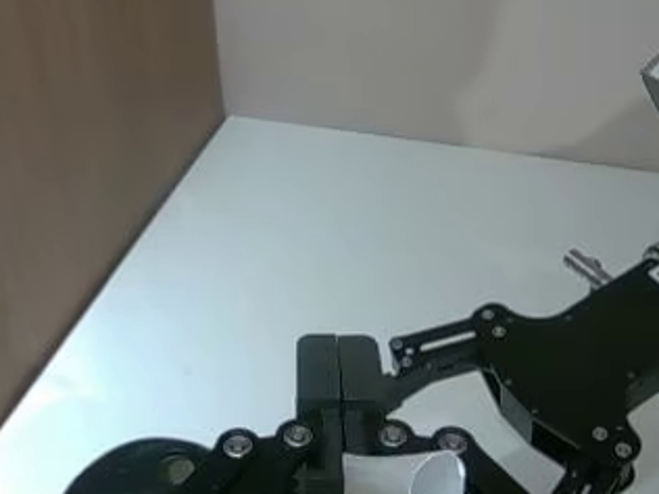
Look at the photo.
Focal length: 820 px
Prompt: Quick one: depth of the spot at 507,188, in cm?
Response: 76.6

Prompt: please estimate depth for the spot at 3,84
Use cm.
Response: 48.2

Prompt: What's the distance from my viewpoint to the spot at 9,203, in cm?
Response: 51.4

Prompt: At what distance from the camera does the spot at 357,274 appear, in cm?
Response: 66.8

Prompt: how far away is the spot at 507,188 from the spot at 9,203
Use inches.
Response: 17.6

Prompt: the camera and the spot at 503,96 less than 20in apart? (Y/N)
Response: N

